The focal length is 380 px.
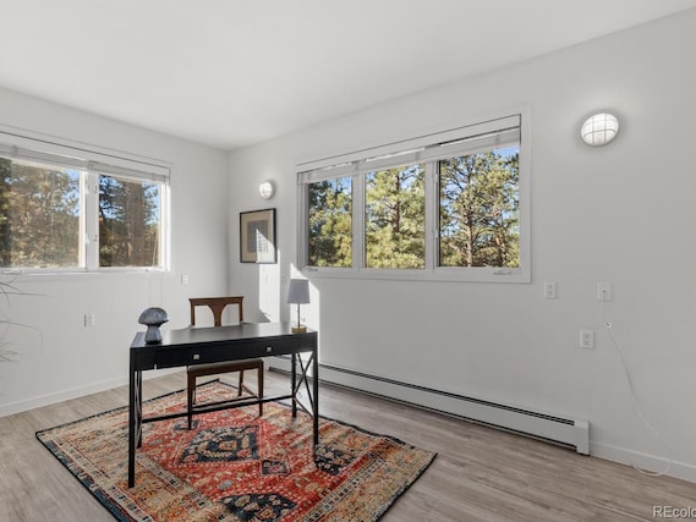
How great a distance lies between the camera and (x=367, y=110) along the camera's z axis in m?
3.53

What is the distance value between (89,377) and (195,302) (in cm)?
131

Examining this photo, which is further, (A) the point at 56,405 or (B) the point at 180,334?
(A) the point at 56,405

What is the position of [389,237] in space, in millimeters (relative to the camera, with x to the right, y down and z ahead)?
(377, -213, 3491)

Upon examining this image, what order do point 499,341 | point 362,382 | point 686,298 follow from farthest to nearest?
point 362,382, point 499,341, point 686,298

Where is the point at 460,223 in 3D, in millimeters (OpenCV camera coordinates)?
(902, -306, 3090)

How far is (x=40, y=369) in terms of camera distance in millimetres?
3197

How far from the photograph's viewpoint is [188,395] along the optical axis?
2718 mm

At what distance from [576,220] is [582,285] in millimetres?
427

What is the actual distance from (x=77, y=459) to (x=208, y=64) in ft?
8.98

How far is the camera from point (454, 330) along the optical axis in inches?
120

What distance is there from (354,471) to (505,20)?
9.16 ft

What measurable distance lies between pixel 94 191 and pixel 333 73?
100 inches

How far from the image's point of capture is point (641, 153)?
2.34 m

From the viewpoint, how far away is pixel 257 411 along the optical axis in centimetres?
309

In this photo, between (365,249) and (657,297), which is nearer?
(657,297)

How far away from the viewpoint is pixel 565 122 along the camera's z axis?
2582mm

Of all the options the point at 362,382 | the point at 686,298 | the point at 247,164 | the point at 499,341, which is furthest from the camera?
the point at 247,164

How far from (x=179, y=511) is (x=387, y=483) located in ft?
3.54

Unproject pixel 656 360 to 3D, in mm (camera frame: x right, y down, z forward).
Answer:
(1831, 589, 2312)

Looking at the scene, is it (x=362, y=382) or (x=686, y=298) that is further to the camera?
(x=362, y=382)

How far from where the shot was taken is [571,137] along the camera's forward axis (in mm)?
2562

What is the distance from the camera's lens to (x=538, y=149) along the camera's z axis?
2.69 metres
